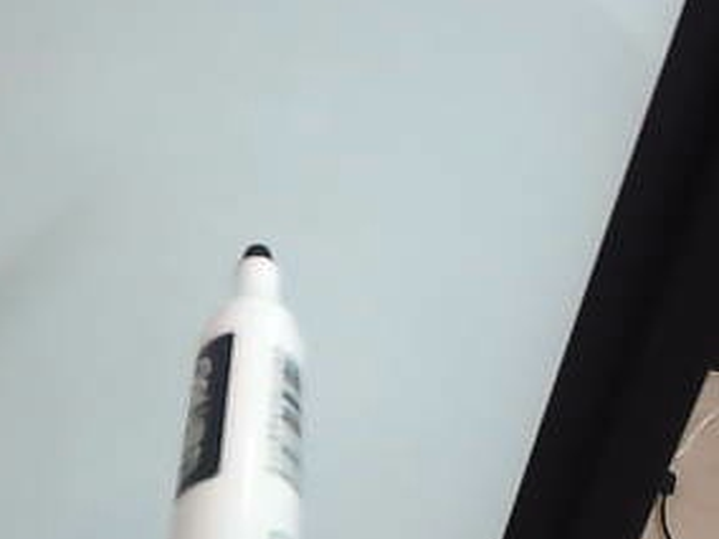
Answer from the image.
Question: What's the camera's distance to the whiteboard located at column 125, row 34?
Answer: The range from the camera to the whiteboard located at column 125, row 34 is 28.7 centimetres.

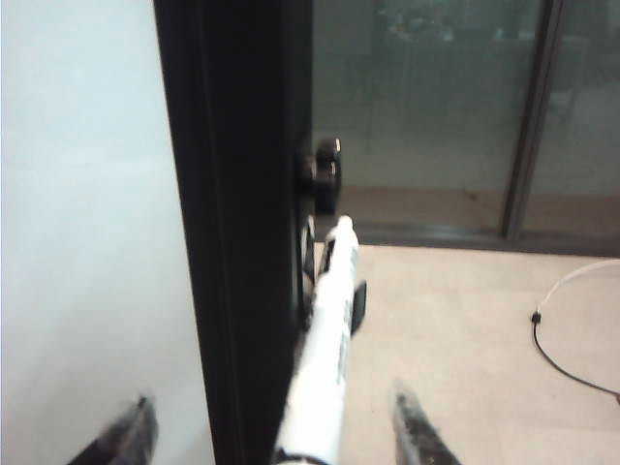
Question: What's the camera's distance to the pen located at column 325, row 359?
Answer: The range from the camera to the pen located at column 325, row 359 is 12.0 centimetres.

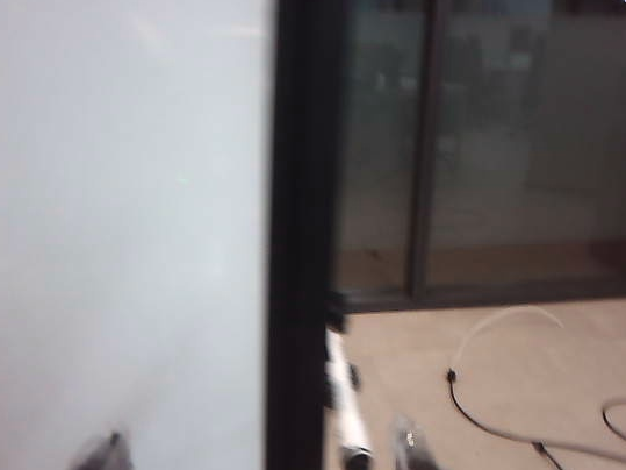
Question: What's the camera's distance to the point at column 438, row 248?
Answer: The range from the camera to the point at column 438, row 248 is 215.3 centimetres.

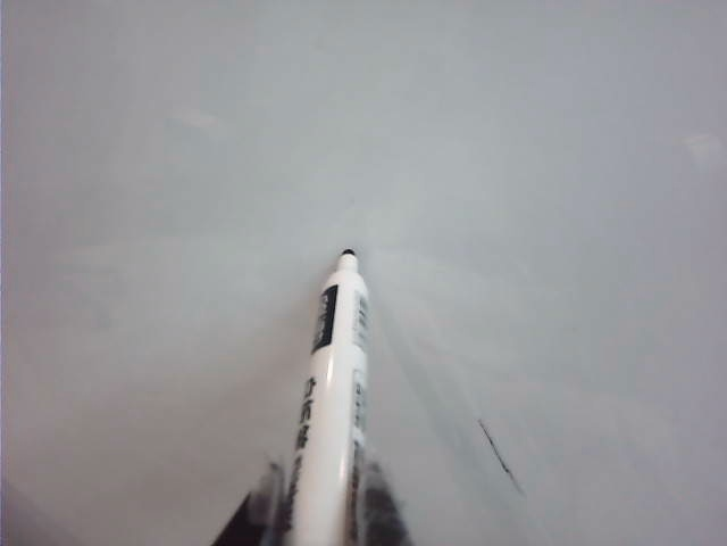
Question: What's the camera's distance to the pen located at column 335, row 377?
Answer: The range from the camera to the pen located at column 335, row 377 is 11.6 centimetres.

